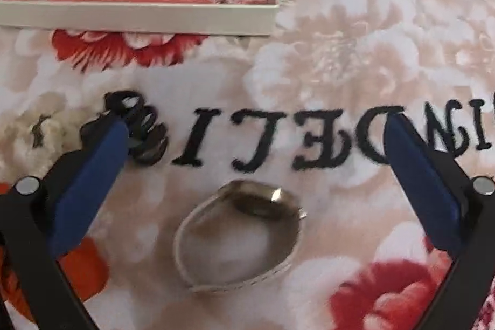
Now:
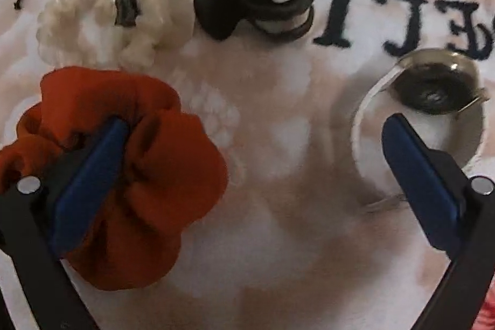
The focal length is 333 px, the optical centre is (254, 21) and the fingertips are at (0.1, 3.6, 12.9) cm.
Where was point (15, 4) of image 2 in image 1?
out of view
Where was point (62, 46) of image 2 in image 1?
[3, 161]
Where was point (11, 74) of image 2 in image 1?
out of view
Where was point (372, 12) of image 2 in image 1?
[227, 133]
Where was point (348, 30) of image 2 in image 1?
[202, 151]
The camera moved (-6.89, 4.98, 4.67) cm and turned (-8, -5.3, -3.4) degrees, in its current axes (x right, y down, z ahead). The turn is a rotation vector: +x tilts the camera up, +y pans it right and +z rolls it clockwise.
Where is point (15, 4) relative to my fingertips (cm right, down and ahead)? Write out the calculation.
Match in image 1: out of view, so can't triangulate
Depth ≈ 17.3 cm
Right of the camera ≈ -15.4 cm
Down from the camera ≈ -1.1 cm
From the fingertips = (right, down, depth) − fingertips = (-15.4, -1.1, 17.3) − (0.1, 3.6, 12.9) = (-15.5, -4.7, 4.4) cm
Between the fingers? no
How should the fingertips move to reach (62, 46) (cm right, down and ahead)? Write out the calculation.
Match in image 1: (3, 161)
Lens distortion: too large to triangulate
Depth ≈ 13.6 cm
Right of the camera ≈ -8.9 cm
Down from the camera ≈ 1.2 cm
From the fingertips = (right, down, depth) − fingertips = (-8.9, 1.2, 13.6) − (0.1, 3.6, 12.9) = (-9.0, -2.4, 0.7) cm
Between the fingers? no
